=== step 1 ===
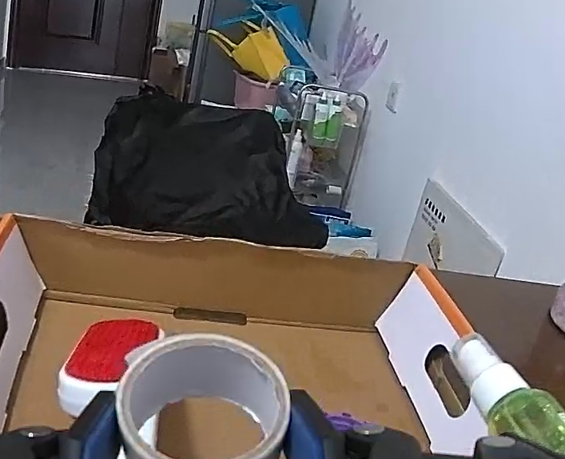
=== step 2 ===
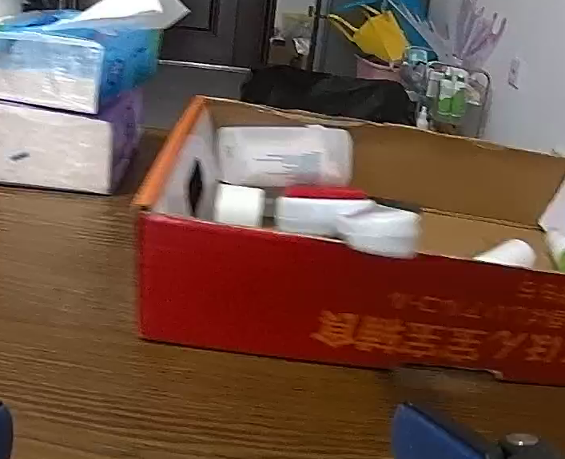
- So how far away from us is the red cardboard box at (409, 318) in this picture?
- 277 millimeters
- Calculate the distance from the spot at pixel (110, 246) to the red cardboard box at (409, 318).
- 195 millimeters
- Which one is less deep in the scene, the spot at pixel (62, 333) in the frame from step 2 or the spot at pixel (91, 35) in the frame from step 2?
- the spot at pixel (62, 333) in the frame from step 2
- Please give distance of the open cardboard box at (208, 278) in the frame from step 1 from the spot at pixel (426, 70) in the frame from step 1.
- 1406 millimeters
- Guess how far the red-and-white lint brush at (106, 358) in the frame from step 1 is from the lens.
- 310 millimeters
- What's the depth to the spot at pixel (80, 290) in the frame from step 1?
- 441 millimeters
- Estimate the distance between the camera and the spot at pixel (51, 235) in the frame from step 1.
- 419 millimeters
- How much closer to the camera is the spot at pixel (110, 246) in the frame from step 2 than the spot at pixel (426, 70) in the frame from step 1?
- 1310 millimeters
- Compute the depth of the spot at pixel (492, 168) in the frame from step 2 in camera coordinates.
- 482 millimeters
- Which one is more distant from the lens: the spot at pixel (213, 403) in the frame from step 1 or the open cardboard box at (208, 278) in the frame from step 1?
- the open cardboard box at (208, 278) in the frame from step 1
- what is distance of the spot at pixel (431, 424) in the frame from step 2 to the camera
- 120 millimeters
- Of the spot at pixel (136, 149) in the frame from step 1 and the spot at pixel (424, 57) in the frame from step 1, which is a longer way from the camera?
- the spot at pixel (424, 57) in the frame from step 1
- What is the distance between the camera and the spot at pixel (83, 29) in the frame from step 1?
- 4263 millimeters
